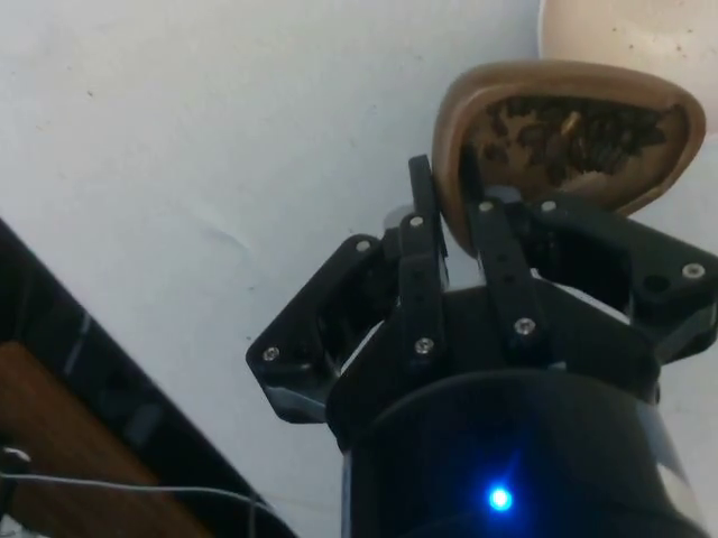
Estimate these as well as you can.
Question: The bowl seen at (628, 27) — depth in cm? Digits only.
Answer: 34.2

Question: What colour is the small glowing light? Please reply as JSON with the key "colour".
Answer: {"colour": "blue"}

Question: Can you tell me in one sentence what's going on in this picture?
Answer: A black robot gripper has its fingers on either side of the rim of a brown bowl-like container with dark bits inside, above a whitish surface, with part of a pale round dish at the top right.

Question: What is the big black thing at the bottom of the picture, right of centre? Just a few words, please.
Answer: a robot gripper

